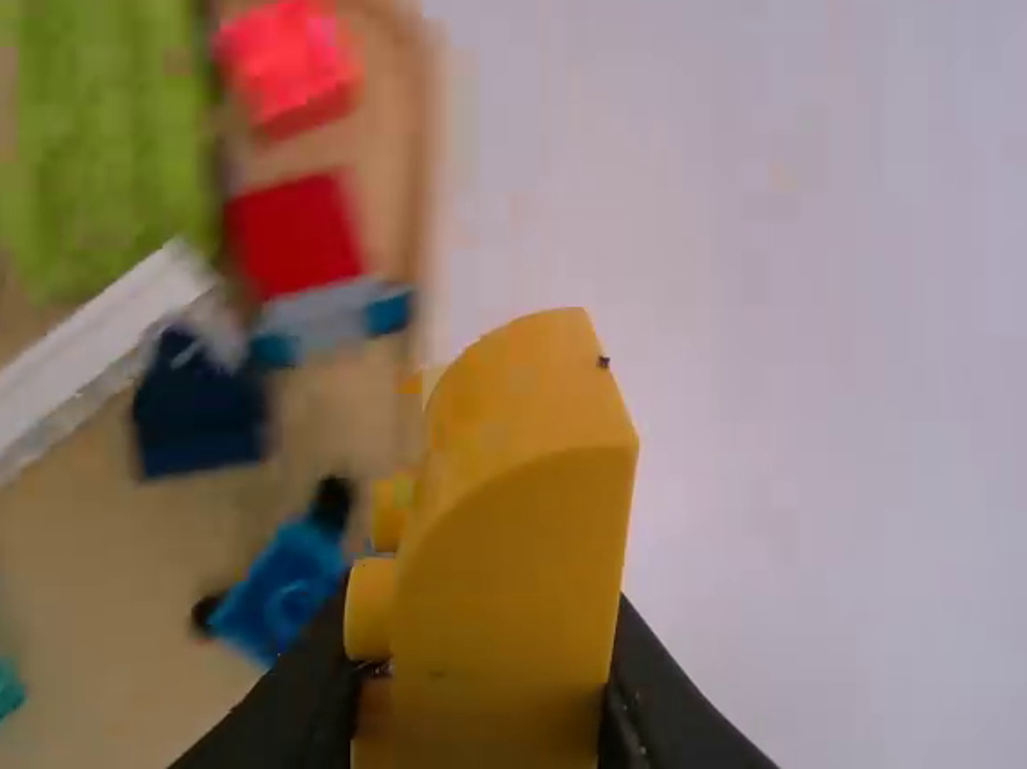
Destination is the yellow curved block near (497, 607). Moving the darker red block near (293, 240) there: closer to the camera or farther from the camera?
Answer:
Closer.
To bring the darker red block near (293, 240) to the yellow curved block near (497, 607), is the motion to the right or to the left in the image?
Answer:
Right.
Starting at the darker red block near (293, 240) in the picture, would you move down or up to reach the yellow curved block near (497, 607)?
Answer:
Down.
Based on the image, is the darker red block near (293, 240) less than 4.8 centimetres across?
Answer:
Yes.
